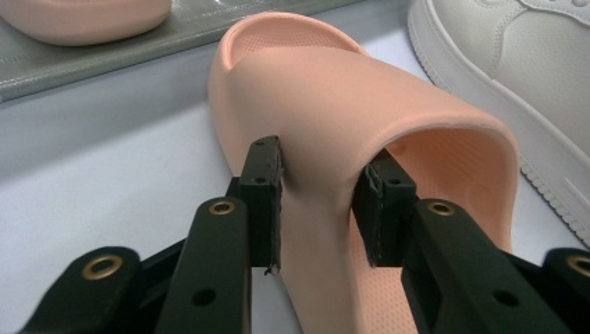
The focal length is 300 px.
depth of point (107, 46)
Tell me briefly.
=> That's 172 mm.
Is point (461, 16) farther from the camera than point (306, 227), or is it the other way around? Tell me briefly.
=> The more distant is point (461, 16).
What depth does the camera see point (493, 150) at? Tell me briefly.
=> The camera is 107 mm from point (493, 150).
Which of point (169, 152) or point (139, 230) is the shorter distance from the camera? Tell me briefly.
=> Pretty sure it's point (139, 230).
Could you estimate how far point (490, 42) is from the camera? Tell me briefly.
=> 201 mm or so.
